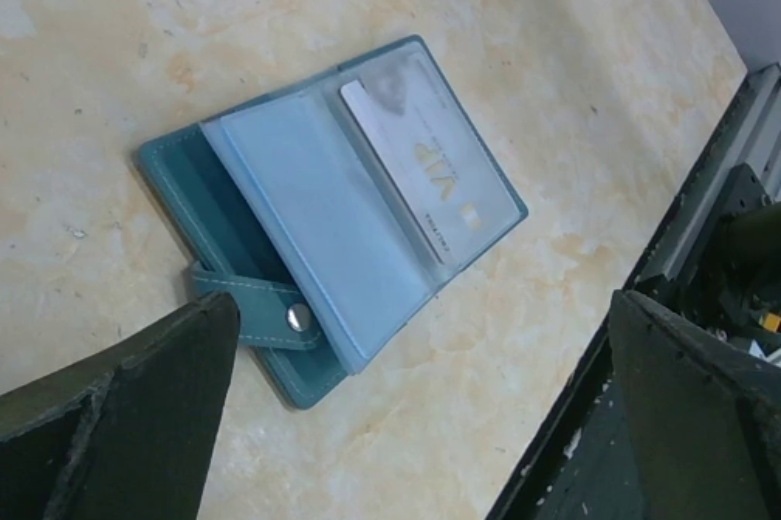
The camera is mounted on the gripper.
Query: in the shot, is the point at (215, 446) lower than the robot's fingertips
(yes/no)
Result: yes
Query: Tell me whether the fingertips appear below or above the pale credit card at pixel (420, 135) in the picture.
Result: below
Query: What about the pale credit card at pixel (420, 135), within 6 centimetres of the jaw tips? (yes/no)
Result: no
